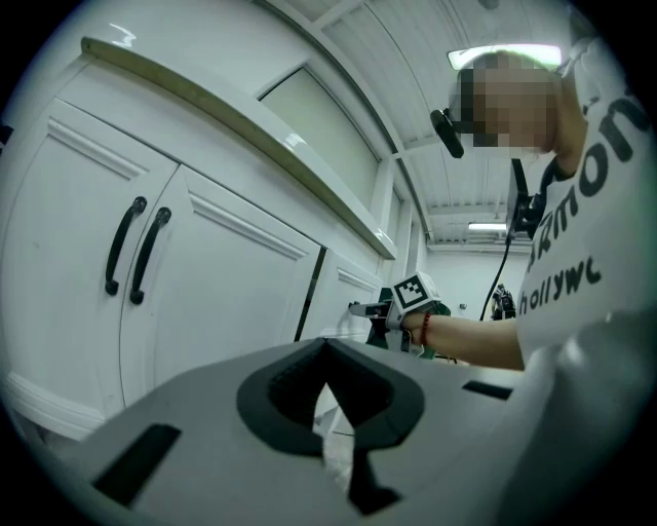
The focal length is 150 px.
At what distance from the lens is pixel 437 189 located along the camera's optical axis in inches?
97.74

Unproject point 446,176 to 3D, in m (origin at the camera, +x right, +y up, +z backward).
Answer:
(2.082, 1.547, -2.123)

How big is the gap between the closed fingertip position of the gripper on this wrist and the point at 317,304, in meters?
0.219

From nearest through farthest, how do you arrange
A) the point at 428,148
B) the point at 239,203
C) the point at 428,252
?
the point at 239,203, the point at 428,148, the point at 428,252

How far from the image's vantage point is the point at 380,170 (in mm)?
1966

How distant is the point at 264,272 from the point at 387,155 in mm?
2494

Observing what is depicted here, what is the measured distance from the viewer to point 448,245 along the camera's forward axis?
3647 mm

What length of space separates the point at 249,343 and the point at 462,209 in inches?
157.64

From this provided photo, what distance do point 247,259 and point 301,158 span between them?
19.4 centimetres

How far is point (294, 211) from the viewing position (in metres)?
0.285

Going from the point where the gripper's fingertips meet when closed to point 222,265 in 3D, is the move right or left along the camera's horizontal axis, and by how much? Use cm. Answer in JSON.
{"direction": "left", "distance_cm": 16.2}

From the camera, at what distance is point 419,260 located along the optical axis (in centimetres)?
324.7

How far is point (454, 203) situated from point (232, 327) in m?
3.994

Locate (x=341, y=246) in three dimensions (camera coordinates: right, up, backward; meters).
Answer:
(0.035, 0.046, -0.398)

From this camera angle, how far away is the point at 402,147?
177.1cm

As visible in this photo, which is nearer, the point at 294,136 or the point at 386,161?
the point at 294,136

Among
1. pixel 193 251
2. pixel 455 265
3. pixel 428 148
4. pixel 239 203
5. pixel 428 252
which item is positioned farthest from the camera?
pixel 428 252

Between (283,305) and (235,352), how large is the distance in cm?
11.9

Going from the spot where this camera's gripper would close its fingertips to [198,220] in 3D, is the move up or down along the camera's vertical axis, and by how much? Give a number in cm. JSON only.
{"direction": "up", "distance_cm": 11.2}

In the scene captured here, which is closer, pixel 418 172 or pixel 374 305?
pixel 374 305

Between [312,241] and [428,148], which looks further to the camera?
[428,148]

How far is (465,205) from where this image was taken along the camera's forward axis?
8.314 ft

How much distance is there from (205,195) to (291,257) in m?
0.174

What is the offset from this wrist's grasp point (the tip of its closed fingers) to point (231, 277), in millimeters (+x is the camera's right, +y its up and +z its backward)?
(-153, 32, -101)

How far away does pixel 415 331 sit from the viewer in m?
0.261

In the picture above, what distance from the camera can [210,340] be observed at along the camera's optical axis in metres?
0.186

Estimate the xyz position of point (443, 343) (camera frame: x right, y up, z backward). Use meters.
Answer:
(0.211, -0.146, -0.224)
